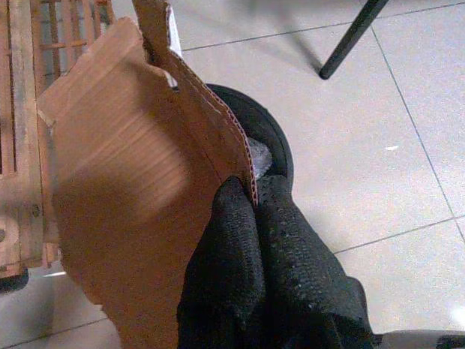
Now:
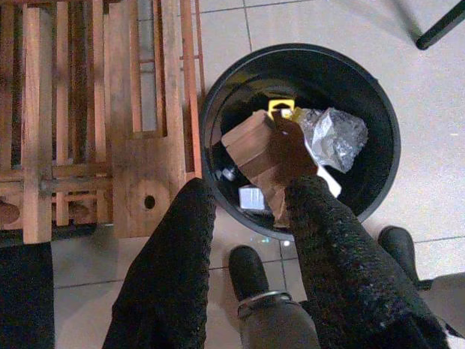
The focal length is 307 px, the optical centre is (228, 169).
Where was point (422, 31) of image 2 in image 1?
[322, 62]
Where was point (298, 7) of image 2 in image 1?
[213, 50]
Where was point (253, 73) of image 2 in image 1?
hidden
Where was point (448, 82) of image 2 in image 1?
[351, 104]
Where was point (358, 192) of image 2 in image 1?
hidden
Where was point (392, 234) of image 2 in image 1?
hidden
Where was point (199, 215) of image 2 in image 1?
on the gripper
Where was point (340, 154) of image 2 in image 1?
hidden
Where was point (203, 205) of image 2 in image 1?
on the gripper
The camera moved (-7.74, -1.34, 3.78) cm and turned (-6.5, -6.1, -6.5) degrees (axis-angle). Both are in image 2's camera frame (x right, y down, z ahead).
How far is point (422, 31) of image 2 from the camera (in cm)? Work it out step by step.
Same point in image 1: (322, 62)
Lens distortion: small
With the camera's turn undone = (322, 62) rotated by (6.5, 6.1, 6.5) degrees = (379, 30)
Shift in x = 379 − 422 = -43 px
Pixels from centre = 379 − 228 = 151 px
Depth = (focal length × move right − pixels from centre × move ahead) ÷ shift = (307 × (-7.74) − 151 × 3.78) ÷ (-43) = (-2376.18 − 570.78) ÷ (-43) = -2946.96 ÷ (-43) = 68.5 cm
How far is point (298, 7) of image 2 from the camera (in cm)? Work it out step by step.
Same point in image 1: (213, 50)
Lens distortion: small
With the camera's turn undone = (213, 50) rotated by (6.5, 6.1, 6.5) degrees = (262, 8)
Shift in x = 262 − 298 = -36 px
Pixels from centre = 262 − 228 = 34 px
Depth = (focal length × move right − pixels from centre × move ahead) ÷ shift = (307 × (-7.74) − 34 × 3.78) ÷ (-36) = (-2376.18 − 128.52) ÷ (-36) = -2504.7 ÷ (-36) = 69.6 cm
